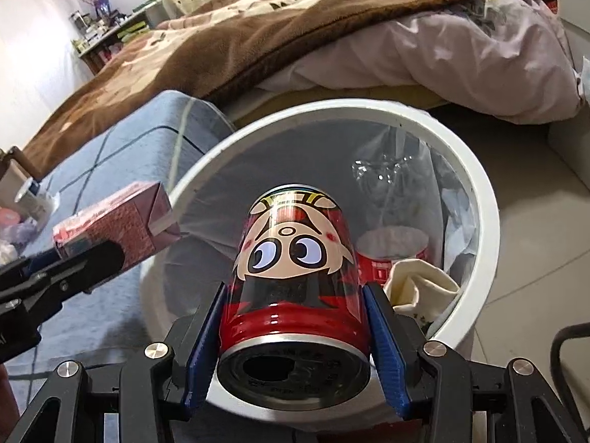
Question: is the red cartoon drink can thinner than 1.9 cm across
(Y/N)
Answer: N

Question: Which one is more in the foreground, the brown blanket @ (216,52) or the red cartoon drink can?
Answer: red cartoon drink can

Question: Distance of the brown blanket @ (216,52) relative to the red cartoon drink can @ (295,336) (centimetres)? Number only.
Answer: 63.3

